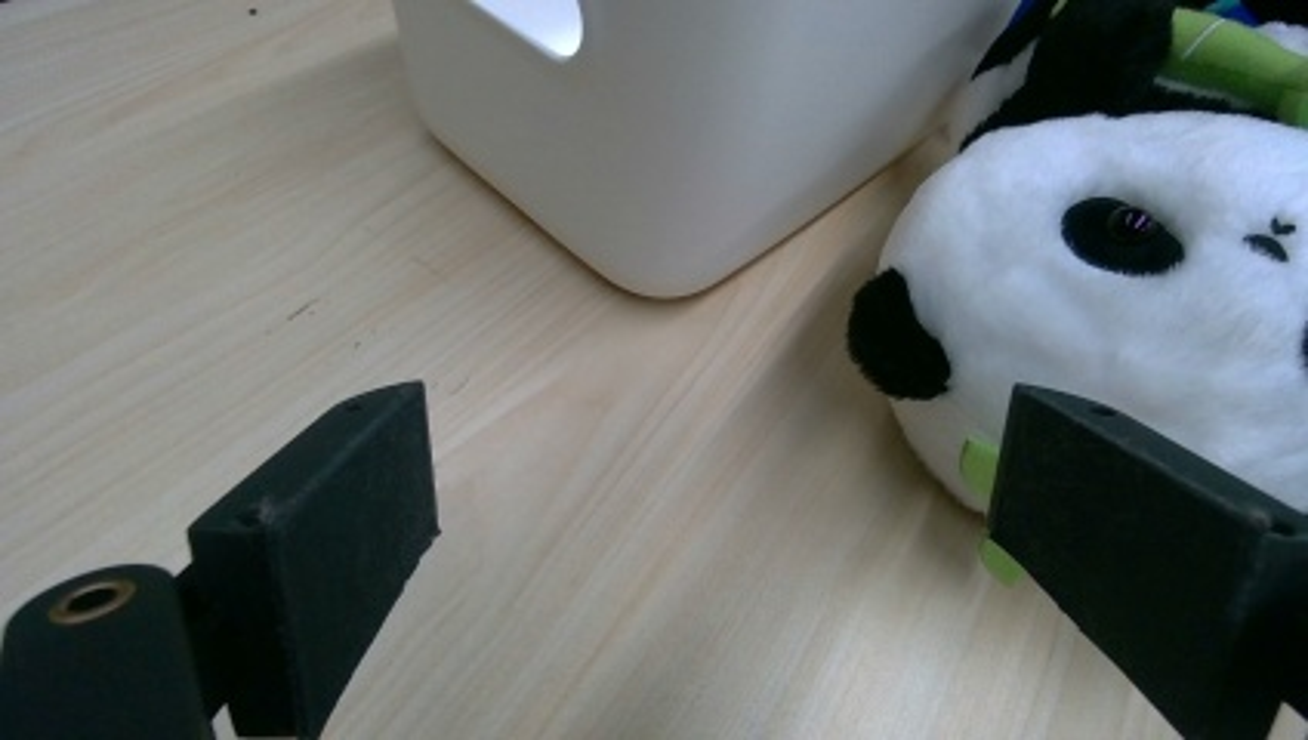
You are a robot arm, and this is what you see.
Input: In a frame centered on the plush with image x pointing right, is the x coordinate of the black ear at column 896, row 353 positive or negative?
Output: negative
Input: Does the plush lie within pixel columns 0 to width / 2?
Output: no
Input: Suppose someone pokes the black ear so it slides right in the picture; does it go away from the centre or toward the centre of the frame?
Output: away from the centre
